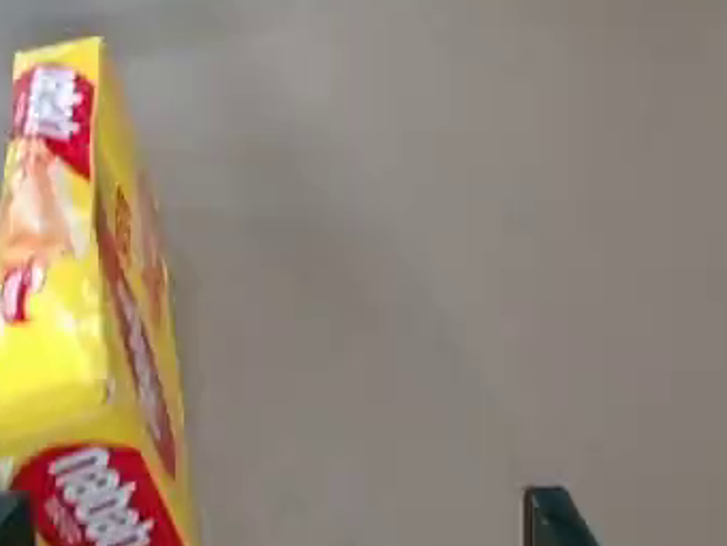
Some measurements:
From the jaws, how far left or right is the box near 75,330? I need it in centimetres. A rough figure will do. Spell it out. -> Left by six centimetres
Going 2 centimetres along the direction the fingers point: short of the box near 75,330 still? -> Yes
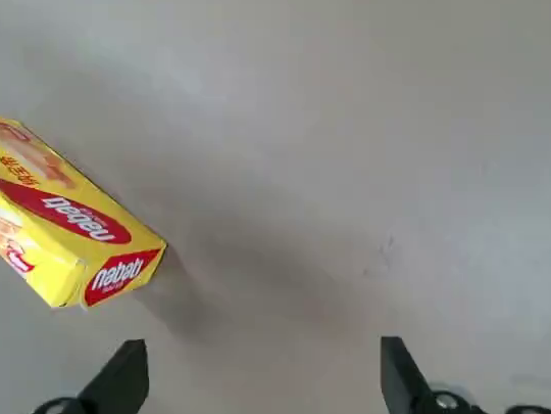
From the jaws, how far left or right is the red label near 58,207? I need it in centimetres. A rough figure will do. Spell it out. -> Left by sixteen centimetres
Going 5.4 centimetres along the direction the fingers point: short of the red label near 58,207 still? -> Yes
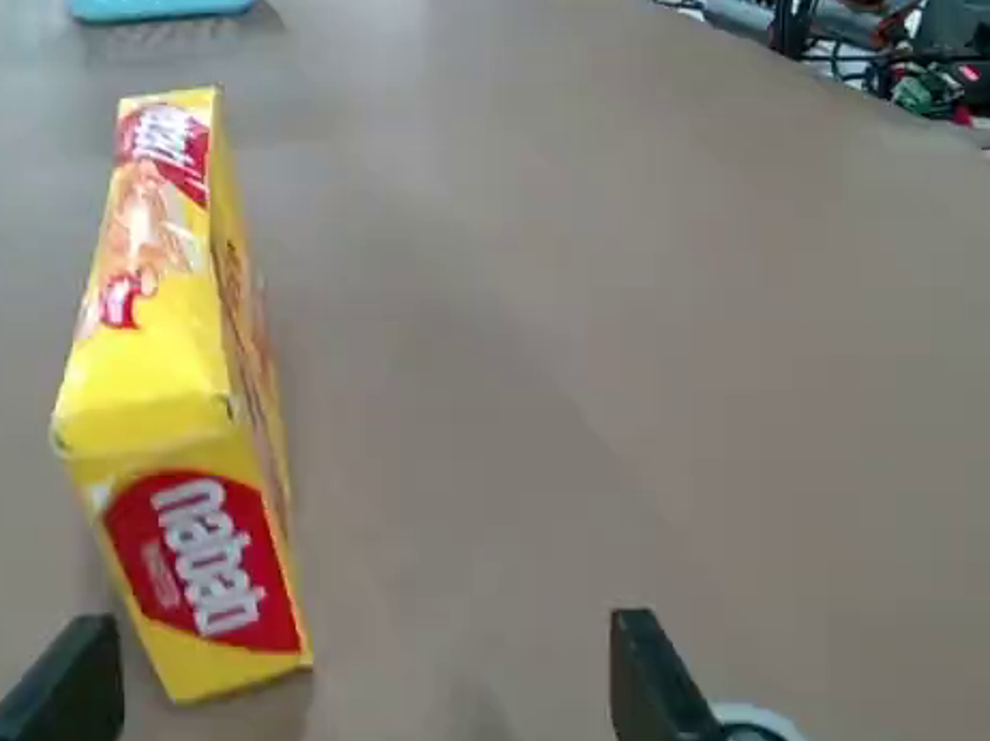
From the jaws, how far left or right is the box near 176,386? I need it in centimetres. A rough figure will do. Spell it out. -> Left by four centimetres
